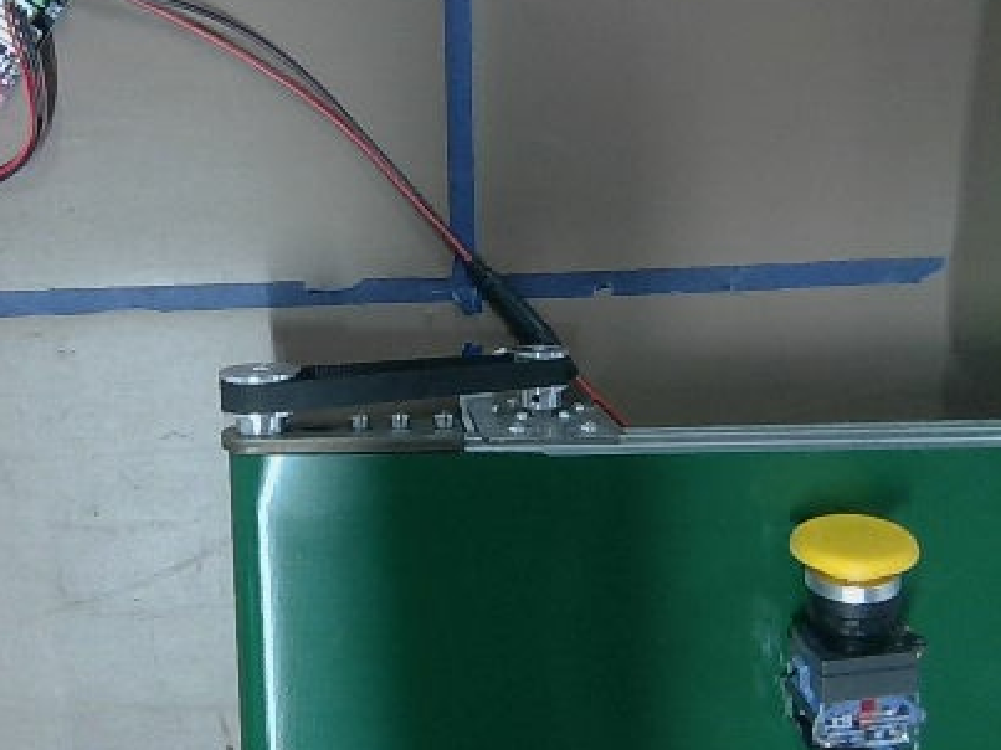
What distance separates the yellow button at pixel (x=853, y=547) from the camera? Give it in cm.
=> 37.6 cm.
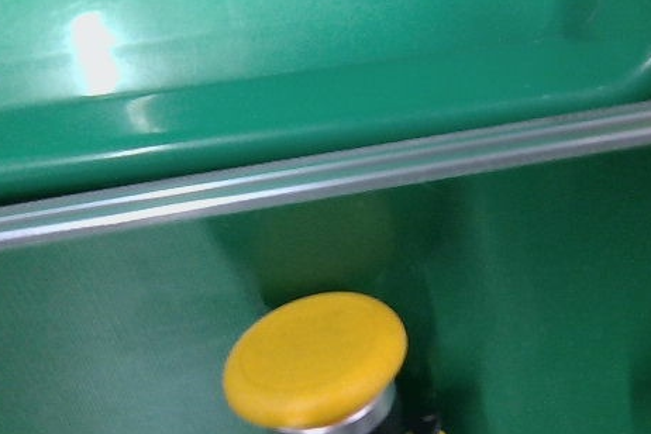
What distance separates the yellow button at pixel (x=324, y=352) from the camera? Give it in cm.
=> 14.1 cm.
